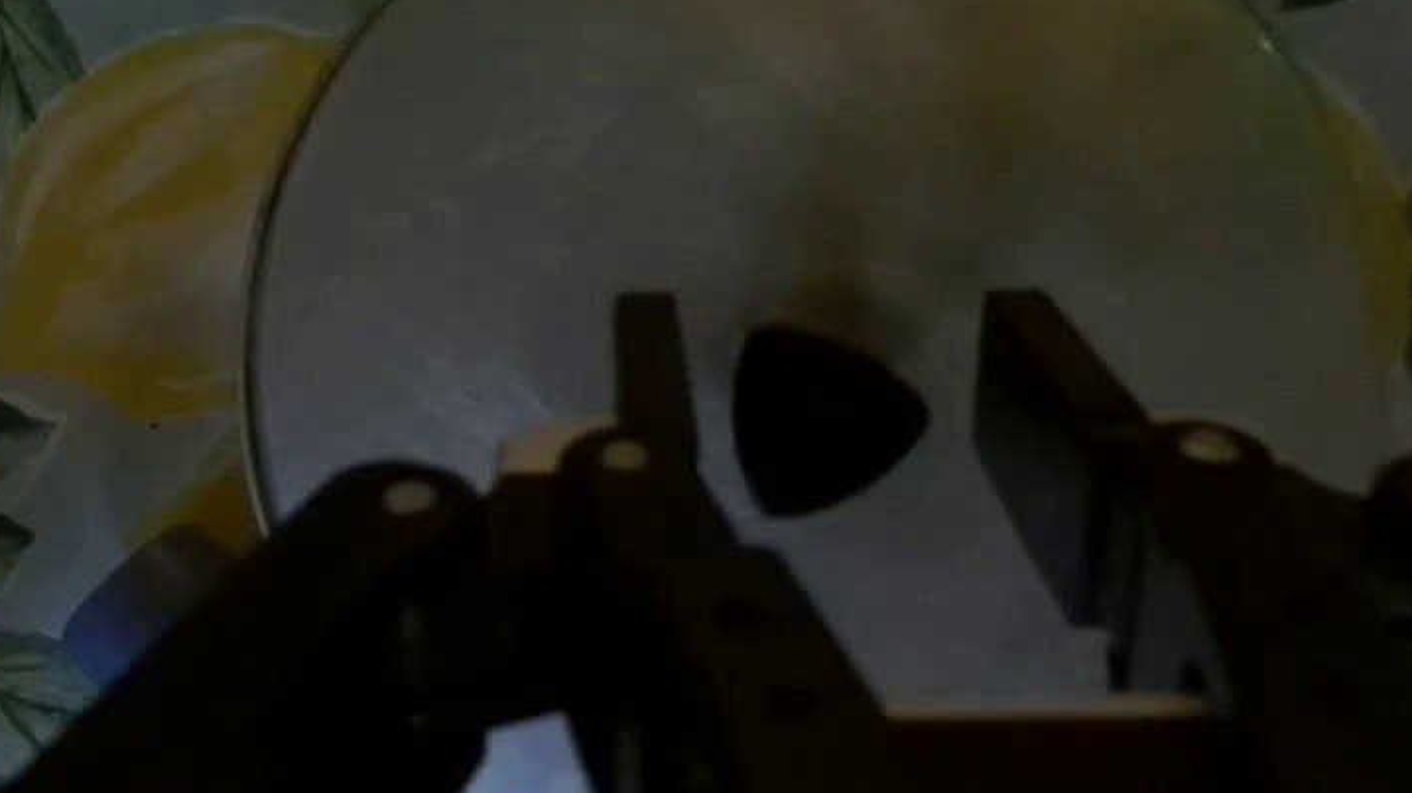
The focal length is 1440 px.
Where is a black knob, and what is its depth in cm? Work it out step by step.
Position in the image: (818, 420)
Endpoints: (731, 419), (924, 429)
Apparent size = √((924 - 731)² + (429 - 419)²) = 193 px
Actual size ≈ 2.3 cm
Depth = focal length · actual size / apparent size = 1440 · 2.3 / 193 = 17.2 cm
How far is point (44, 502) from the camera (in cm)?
28.3
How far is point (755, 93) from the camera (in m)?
0.176
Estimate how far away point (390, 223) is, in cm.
18.4
